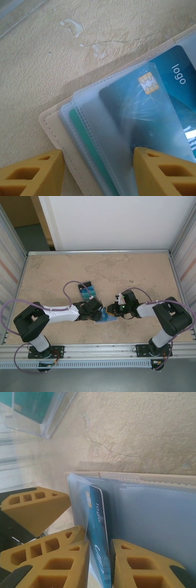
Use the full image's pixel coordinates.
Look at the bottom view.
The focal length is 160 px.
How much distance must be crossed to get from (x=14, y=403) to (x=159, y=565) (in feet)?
0.602

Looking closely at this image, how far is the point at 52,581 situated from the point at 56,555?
1.3 cm

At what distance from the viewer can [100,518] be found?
9.8 centimetres

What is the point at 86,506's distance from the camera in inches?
4.61

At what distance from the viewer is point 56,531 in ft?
1.014

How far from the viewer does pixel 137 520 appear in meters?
0.088

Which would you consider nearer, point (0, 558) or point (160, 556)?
point (160, 556)

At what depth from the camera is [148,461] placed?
0.080m

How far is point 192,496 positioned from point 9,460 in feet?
2.303

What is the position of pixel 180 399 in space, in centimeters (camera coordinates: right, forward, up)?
(3.1, 6.0, 3.4)

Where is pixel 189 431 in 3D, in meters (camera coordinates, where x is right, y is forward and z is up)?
(0.035, 0.060, 0.022)

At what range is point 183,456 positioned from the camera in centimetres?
6.4

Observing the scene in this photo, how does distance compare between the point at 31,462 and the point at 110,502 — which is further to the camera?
the point at 31,462

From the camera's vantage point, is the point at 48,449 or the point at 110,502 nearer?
the point at 110,502

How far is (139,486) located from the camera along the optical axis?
0.084m

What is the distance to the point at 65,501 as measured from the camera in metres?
0.168

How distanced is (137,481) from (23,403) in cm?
13.7

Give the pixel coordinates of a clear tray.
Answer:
(52, 424)
